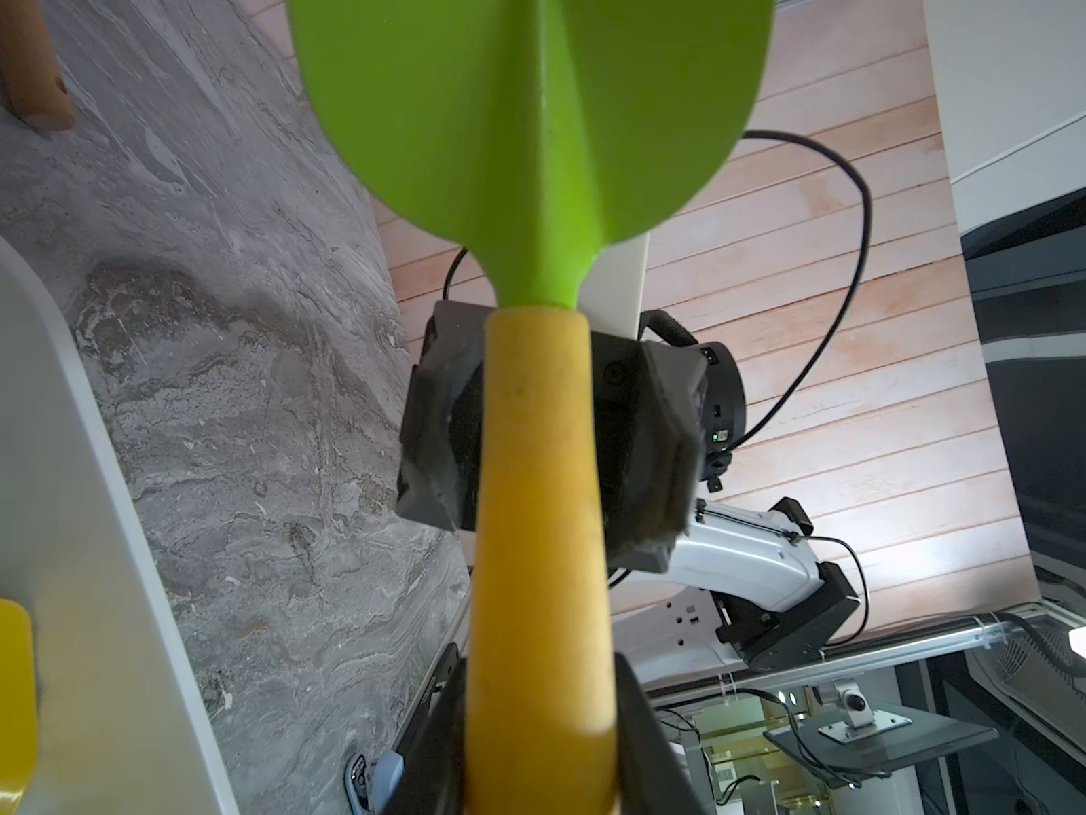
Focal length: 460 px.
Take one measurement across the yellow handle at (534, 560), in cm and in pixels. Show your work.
True span ≈ 2.1 cm
Endpoints: (476, 561), (605, 560)
Apparent span = √((605 − 476)² + (561 − 560)²) = 129 px
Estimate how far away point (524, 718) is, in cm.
6.5
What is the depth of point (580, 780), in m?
0.06
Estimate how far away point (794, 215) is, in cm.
73.2
